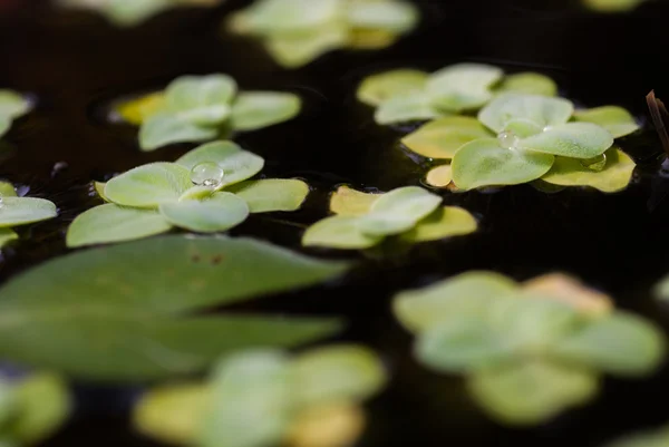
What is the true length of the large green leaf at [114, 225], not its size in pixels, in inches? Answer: 0.7
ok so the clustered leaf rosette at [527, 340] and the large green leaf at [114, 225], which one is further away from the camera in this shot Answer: large green leaf
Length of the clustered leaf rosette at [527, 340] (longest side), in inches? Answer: 1.6
